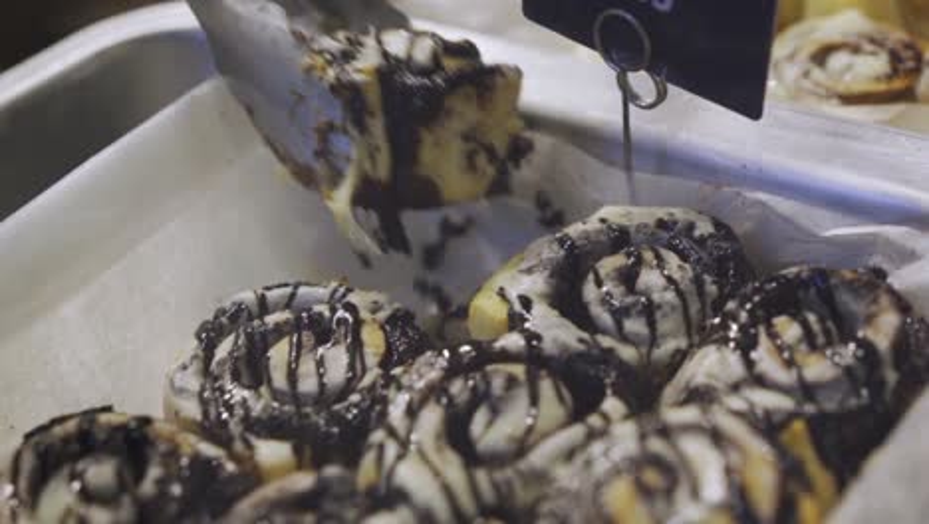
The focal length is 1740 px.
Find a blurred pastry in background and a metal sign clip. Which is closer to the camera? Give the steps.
Blurred pastry in background: pixel (846, 62), depth ≈ 88.4 cm
Metal sign clip: pixel (628, 68), depth ≈ 64.1 cm
Compare the depths: 64.1 < 88.4
Closer: metal sign clip
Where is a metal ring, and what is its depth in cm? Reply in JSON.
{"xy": [636, 26], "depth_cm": 62.7}
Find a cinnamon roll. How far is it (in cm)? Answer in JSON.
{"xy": [620, 286], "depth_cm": 61.6}
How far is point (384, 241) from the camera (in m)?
0.696
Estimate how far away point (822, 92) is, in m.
0.874
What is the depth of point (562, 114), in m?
0.704
